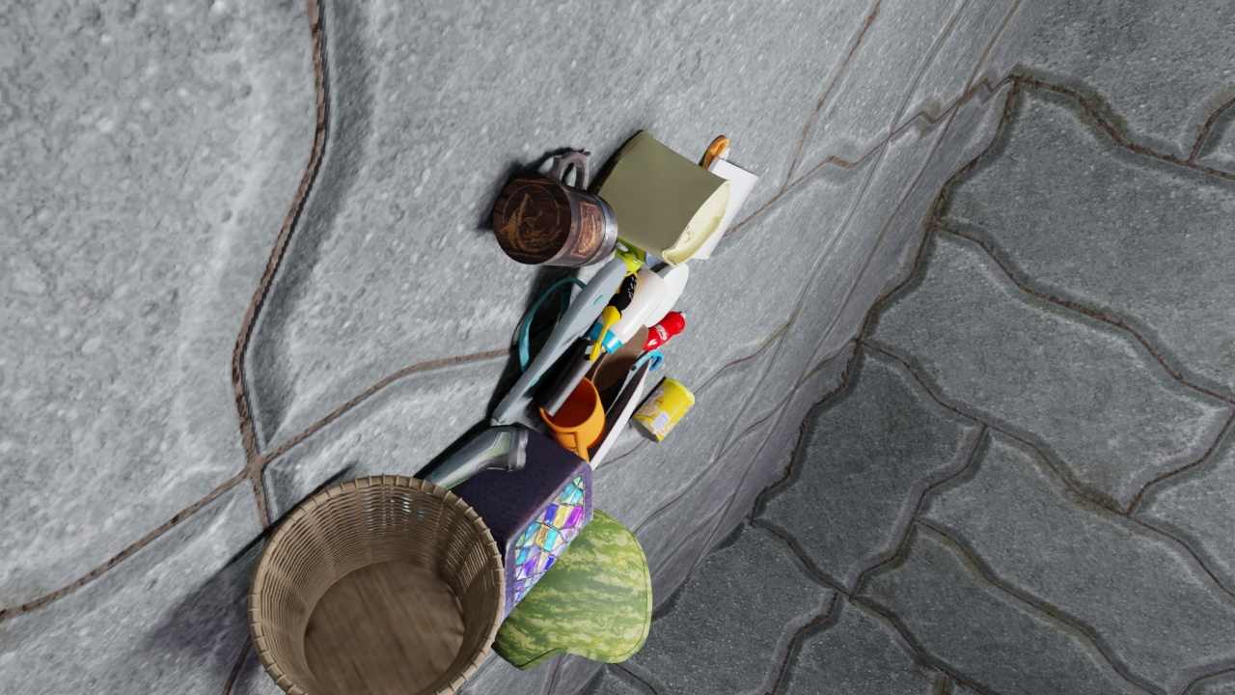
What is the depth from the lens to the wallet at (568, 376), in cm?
107.5
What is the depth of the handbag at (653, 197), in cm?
93.8
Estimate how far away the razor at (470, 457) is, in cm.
103.2
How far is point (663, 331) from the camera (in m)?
1.30
